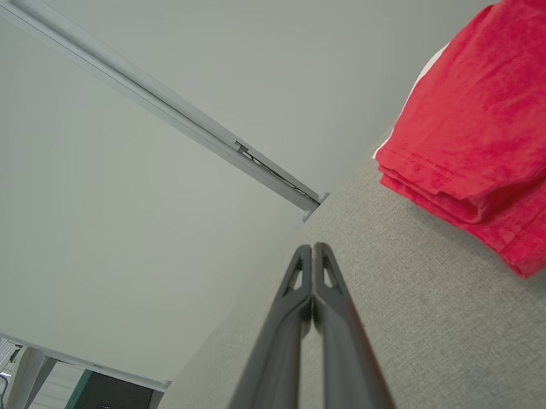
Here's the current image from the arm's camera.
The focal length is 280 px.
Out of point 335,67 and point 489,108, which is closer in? Point 489,108.
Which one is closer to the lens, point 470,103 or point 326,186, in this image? Point 470,103.
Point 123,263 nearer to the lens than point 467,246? No.
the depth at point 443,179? 14.9 cm.
